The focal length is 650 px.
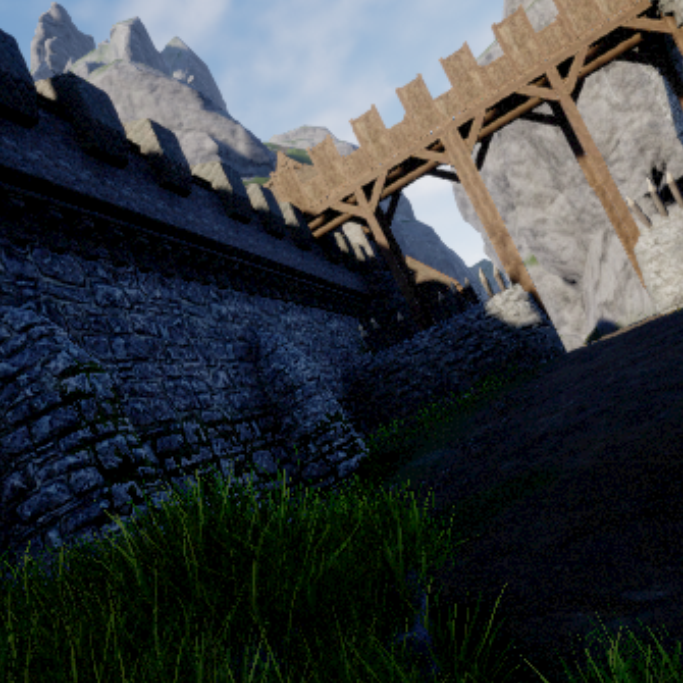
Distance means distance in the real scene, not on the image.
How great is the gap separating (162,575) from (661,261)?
935 inches

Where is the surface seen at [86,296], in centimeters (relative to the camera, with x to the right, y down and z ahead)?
(-523, -87, 1305)

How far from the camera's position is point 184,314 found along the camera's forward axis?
16.5 meters

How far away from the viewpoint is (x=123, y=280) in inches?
577

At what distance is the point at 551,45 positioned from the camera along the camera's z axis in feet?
85.0

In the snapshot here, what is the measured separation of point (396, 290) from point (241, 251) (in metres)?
16.5

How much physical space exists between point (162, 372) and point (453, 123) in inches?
685

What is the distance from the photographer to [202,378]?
51.9ft

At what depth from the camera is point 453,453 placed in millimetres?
14454

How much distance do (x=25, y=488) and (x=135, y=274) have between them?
757cm

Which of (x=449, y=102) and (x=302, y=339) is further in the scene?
(x=449, y=102)

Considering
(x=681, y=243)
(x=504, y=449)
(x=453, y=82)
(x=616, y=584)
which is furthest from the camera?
(x=453, y=82)

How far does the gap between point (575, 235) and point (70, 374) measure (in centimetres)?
5855

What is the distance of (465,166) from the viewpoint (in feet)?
87.4

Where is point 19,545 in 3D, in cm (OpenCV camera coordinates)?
(-451, 285, 843)

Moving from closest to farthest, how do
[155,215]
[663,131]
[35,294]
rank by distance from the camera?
[35,294] < [155,215] < [663,131]

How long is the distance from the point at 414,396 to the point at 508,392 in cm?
659

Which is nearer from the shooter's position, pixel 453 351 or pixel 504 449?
pixel 504 449

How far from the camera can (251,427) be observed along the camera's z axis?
17.0m

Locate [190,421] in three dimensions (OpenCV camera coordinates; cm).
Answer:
(-344, 184, 1433)

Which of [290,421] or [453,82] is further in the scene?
[453,82]

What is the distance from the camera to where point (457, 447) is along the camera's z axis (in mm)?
14921

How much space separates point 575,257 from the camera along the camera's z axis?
6269cm
